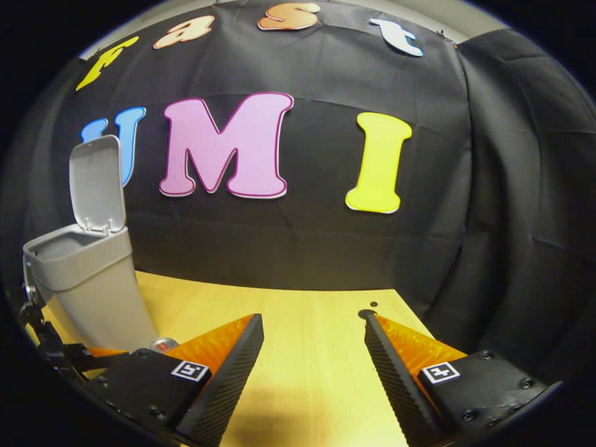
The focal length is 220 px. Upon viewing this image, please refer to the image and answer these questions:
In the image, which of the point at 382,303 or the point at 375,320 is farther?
the point at 382,303

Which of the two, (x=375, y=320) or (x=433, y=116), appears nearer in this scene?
(x=375, y=320)

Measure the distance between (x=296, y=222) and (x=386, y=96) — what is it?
46.9 cm

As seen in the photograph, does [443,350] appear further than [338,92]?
No

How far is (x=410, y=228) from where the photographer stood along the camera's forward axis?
1.850 feet

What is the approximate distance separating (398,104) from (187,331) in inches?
33.29

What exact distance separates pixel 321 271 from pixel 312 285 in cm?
6.5

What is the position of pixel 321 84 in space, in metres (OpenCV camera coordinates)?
(0.054, -0.398, 0.431)

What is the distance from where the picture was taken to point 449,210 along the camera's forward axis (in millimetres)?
553

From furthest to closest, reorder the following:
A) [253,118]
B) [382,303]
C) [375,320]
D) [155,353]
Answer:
[382,303] > [253,118] > [375,320] > [155,353]

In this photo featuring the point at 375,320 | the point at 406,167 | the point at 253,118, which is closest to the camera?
the point at 375,320

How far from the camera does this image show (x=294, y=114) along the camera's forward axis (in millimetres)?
445

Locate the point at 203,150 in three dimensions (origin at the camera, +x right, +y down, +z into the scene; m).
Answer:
(-0.226, -0.197, 0.449)

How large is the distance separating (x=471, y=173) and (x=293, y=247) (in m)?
0.644

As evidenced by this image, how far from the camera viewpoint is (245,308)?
523mm

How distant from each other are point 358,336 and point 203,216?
51.2 cm

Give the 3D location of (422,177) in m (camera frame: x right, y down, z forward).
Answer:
(0.346, -0.151, 0.518)

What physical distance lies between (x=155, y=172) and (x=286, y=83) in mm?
416

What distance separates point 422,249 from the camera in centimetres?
59.1

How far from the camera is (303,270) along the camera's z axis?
599mm

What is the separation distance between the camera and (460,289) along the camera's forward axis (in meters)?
0.559

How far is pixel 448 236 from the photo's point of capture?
57.9 centimetres

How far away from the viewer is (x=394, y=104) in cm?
45.6
